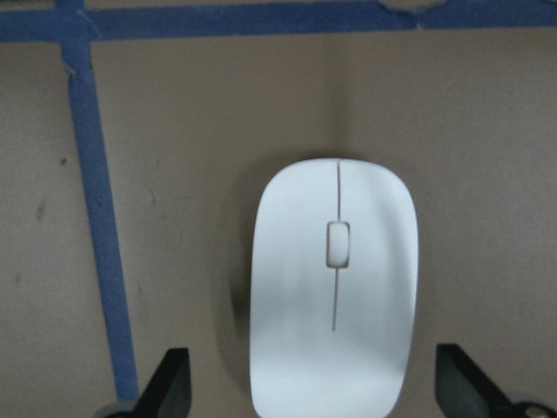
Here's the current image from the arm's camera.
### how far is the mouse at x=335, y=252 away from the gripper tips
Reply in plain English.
The fingertips are 0.051 metres from the mouse at x=335, y=252.

